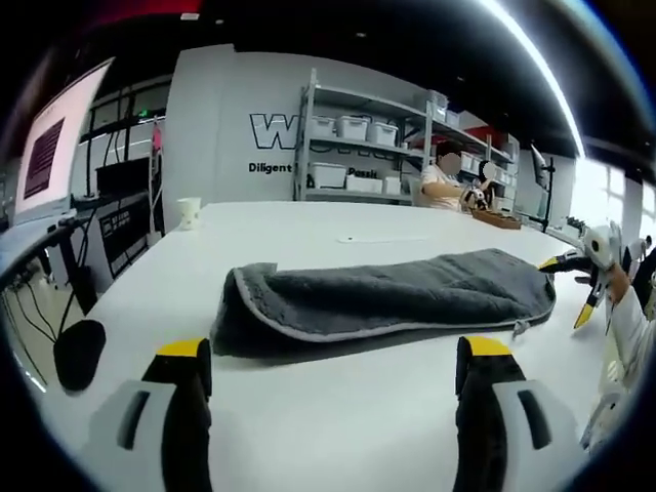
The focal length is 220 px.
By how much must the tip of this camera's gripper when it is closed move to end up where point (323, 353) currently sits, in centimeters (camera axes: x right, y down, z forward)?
(-0.6, 5.2, 6.4)

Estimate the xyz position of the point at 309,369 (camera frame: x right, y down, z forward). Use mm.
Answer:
(-21, 109, 167)

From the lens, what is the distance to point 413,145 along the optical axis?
2937 mm

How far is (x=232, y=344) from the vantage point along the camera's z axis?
173mm

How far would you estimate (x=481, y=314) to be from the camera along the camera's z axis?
0.210m

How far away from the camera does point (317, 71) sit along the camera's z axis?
219.4 cm

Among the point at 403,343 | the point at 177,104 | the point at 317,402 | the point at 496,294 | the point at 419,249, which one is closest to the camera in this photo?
the point at 317,402

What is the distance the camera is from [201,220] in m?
0.613

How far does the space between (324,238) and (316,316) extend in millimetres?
324

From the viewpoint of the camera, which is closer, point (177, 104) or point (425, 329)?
point (425, 329)

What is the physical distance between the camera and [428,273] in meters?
0.354

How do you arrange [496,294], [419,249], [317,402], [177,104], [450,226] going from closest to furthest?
[317,402], [496,294], [419,249], [450,226], [177,104]

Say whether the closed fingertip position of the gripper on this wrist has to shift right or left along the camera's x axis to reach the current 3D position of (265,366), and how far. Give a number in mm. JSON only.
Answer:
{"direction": "left", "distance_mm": 56}

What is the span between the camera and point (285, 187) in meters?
2.626

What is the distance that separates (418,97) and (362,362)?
137.15 inches

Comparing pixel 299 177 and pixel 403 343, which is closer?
pixel 403 343

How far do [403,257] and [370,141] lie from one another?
2.174 metres

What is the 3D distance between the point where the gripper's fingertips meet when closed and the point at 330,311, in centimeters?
9.3

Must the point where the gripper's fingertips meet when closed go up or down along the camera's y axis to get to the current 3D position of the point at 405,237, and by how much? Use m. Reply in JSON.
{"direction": "up", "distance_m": 0.074}

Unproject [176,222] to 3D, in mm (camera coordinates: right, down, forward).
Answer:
(-1905, -277, 2138)

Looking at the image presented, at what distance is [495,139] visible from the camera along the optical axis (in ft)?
11.693

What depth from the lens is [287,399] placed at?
13.4 centimetres

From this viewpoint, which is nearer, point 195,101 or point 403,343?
point 403,343

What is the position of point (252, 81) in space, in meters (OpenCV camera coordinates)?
(-0.995, -2.043, 1.982)

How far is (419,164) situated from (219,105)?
2.962 metres

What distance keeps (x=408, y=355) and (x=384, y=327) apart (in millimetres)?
39

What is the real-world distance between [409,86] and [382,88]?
572mm
